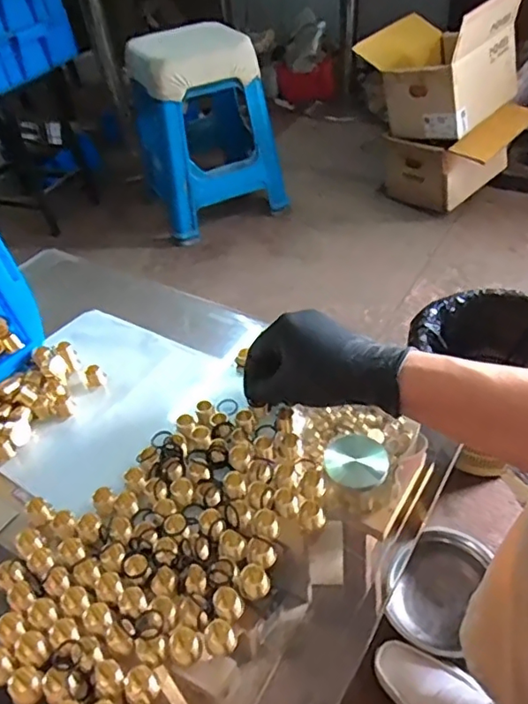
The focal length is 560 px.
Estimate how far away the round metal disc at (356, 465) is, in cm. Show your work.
Edges: (323, 462), (389, 462)
Physical size ≈ 5.6 cm
Size in pixels = 389 − 323 = 66 px
Distance from the camera = focal length × physical size ÷ size in pixels = 560 × 5.6 ÷ 66 = 47.5 cm
